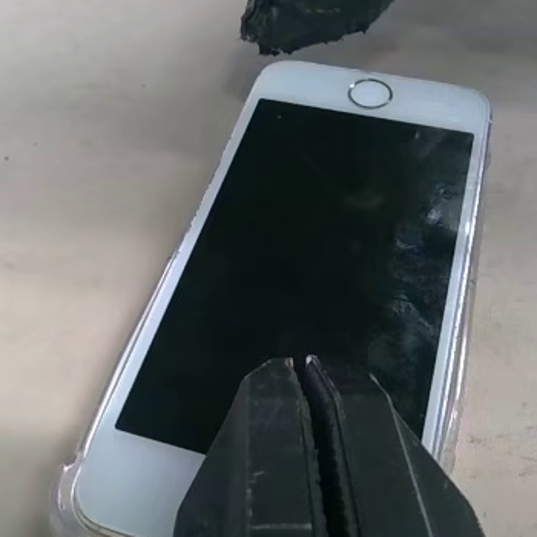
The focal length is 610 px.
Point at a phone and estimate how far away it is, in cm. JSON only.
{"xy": [329, 244], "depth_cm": 12.9}
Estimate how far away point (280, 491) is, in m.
0.06
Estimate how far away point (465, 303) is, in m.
0.12
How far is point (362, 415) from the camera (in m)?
0.07
